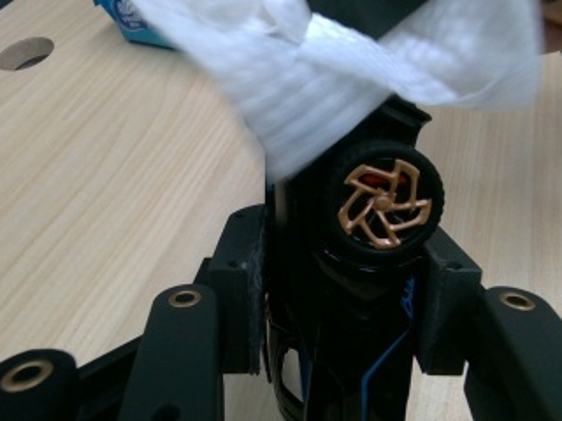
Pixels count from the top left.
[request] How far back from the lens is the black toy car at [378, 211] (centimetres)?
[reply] Around 7.4 cm.
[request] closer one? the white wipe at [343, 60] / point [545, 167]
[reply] The white wipe at [343, 60].
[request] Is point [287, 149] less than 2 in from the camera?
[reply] No.
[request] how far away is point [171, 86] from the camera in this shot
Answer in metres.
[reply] Around 0.292 m.
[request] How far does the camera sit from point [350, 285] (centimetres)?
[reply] Around 7.9 cm.
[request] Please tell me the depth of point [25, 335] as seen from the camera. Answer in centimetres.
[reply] Around 19.2 cm.
